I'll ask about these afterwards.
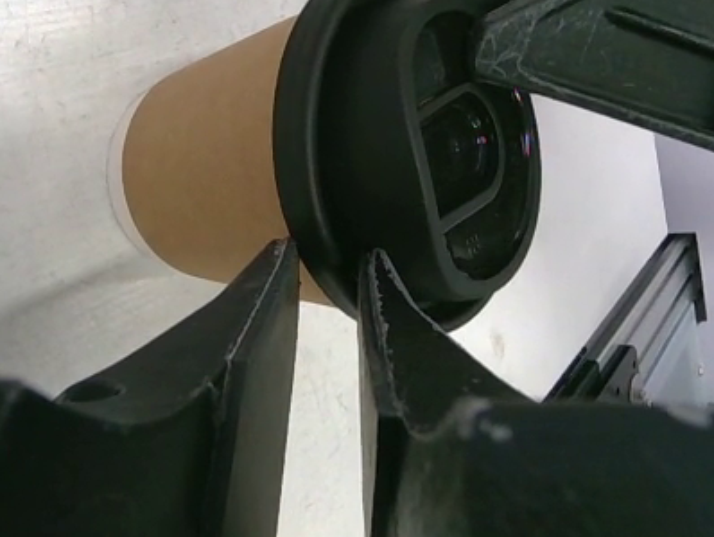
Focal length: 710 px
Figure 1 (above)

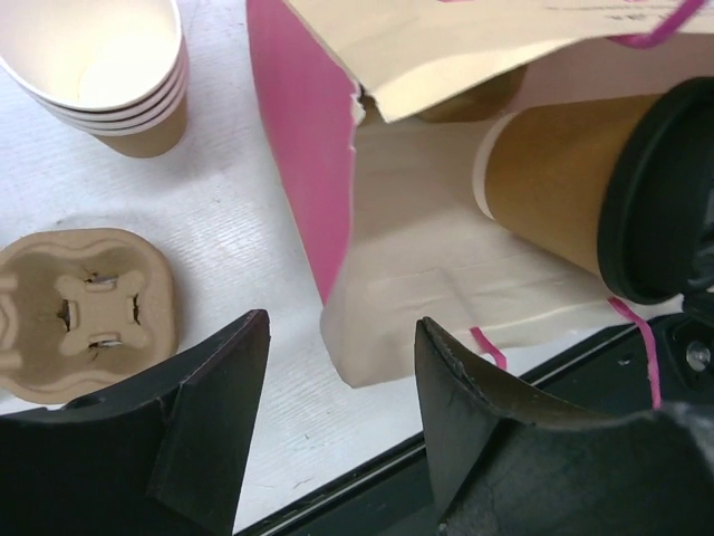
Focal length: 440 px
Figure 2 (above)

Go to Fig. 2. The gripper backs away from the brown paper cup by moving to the left.
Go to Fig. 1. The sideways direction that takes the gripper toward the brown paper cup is left.
